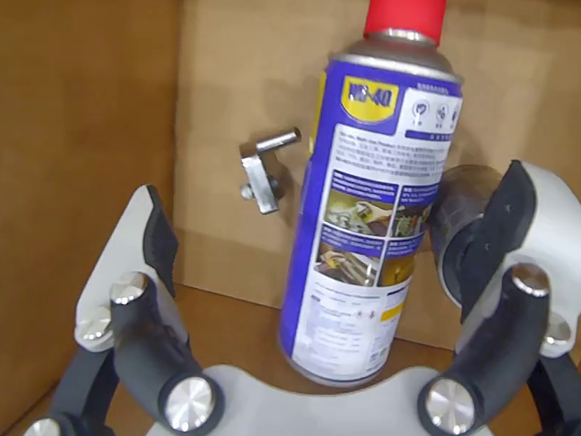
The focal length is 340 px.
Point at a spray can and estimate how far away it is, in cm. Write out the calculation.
Location: (375, 190)
Edges: (308, 162), (437, 188)
Apparent size = √((437 - 308)² + (188 - 162)²) = 132 px
Physical size ≈ 6.0 cm
Distance = focal length · physical size / apparent size = 340 · 6.0 / 132 = 15.5 cm
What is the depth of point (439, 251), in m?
0.15
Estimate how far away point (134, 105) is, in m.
0.17
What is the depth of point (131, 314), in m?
0.07
